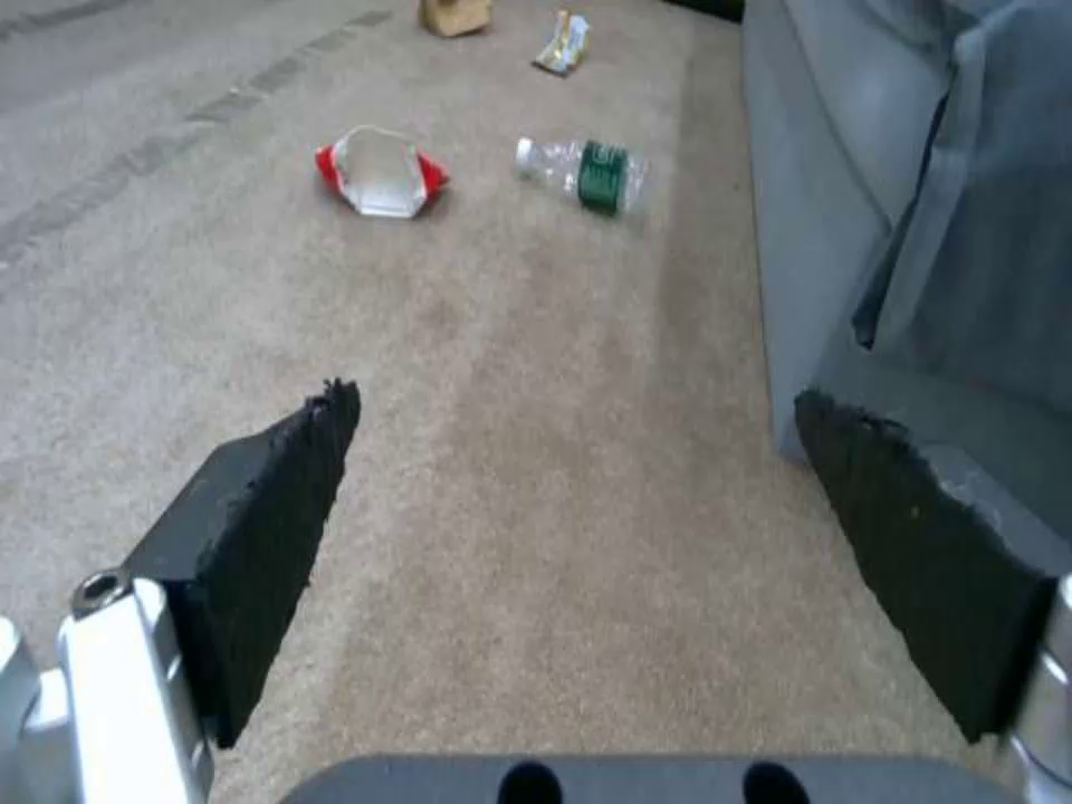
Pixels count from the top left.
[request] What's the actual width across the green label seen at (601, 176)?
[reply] Around 54 mm across.
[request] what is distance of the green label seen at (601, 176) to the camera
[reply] Close to 697 mm.
